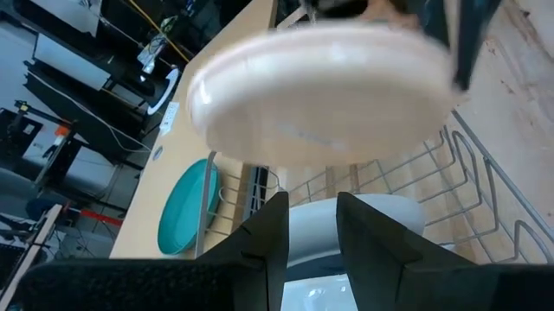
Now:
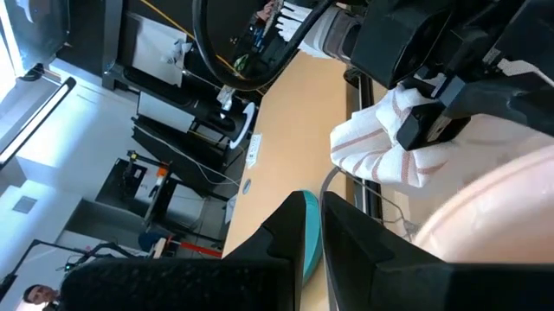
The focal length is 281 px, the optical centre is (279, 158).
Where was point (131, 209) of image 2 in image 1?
[16, 170]
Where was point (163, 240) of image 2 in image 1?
[58, 207]
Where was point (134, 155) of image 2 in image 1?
[25, 107]
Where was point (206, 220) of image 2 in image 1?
[116, 189]
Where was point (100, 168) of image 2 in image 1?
out of view
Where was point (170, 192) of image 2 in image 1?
[72, 154]
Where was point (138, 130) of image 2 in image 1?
[34, 78]
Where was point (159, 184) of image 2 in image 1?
[58, 144]
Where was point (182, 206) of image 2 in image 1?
[86, 172]
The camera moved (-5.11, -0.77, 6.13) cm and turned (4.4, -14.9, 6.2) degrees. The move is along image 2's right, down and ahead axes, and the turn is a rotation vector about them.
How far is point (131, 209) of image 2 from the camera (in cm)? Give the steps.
Match in image 1: (16, 170)
Lens distortion: small
Corrected for the turn = (16, 170) rotated by (-4.4, 14.9, -6.2) degrees = (130, 208)
Shift in x = 130 - 131 = -1 px, too small to triangulate
Depth ~ 293.7 cm
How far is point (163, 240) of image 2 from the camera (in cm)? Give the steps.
Match in image 1: (58, 207)
Lens distortion: small
Corrected for the turn = (58, 207) rotated by (-4.4, 14.9, -6.2) degrees = (162, 238)
Shift in y = 238 - 240 = -2 px, too small to triangulate
Depth ~ 265.2 cm
